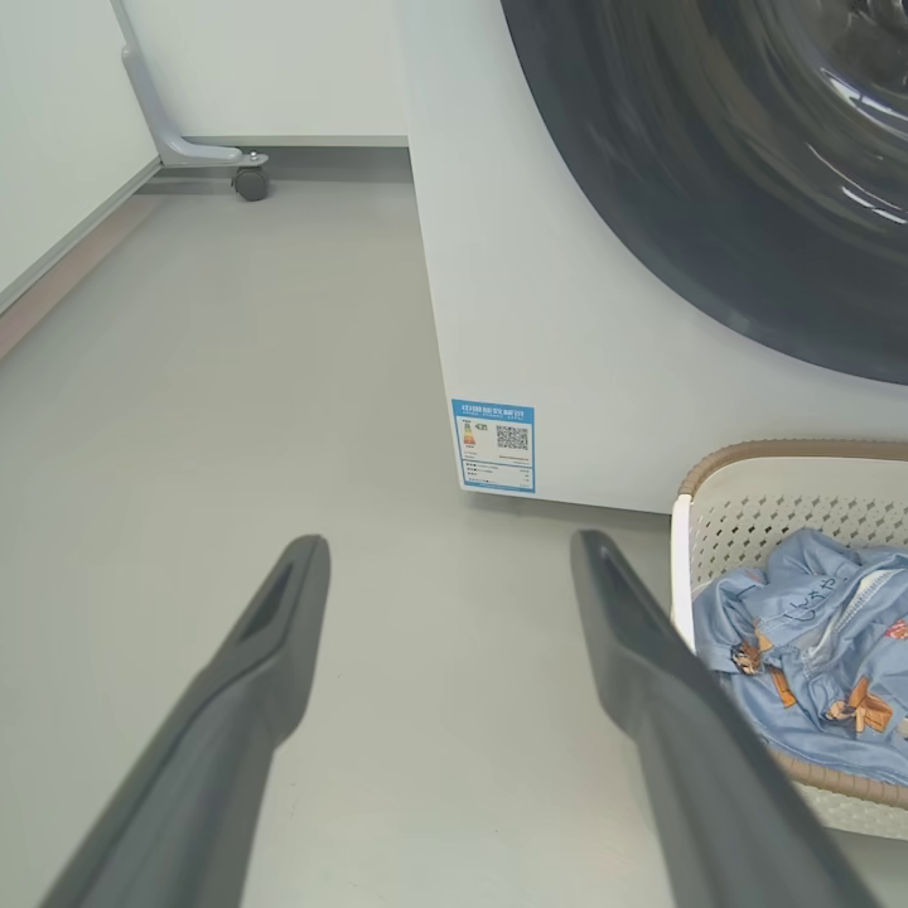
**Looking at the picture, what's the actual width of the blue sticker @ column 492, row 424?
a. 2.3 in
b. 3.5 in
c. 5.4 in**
a

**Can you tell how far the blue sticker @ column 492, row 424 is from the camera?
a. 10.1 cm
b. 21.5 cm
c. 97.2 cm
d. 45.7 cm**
d

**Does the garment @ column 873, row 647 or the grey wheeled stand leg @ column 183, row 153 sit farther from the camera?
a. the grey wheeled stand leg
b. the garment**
a

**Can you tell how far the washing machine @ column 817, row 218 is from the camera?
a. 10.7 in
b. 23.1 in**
a

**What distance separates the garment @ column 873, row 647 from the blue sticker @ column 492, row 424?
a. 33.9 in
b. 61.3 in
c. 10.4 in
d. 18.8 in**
c

